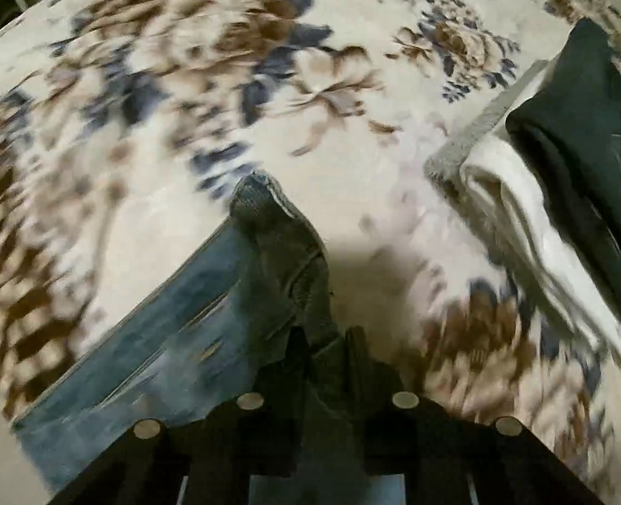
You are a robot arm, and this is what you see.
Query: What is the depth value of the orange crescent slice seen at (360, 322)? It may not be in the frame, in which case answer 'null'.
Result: null
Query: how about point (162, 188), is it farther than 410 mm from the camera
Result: No
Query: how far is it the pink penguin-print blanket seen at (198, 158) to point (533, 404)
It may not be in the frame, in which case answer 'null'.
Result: null
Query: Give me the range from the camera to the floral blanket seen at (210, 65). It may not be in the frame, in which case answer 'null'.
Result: 297 mm
